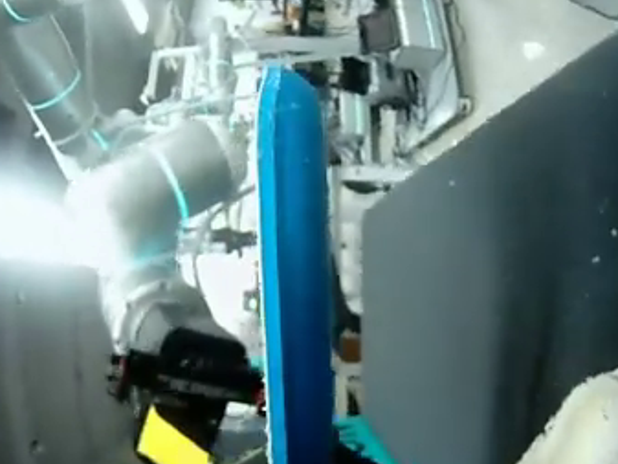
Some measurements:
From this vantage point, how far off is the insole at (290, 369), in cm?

6.9cm

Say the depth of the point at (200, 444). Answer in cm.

12.9cm

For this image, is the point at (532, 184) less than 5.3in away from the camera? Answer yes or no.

No

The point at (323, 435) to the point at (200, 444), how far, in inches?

3.3in

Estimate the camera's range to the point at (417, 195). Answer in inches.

16.9in

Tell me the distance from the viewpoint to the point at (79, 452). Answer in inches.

129.6in

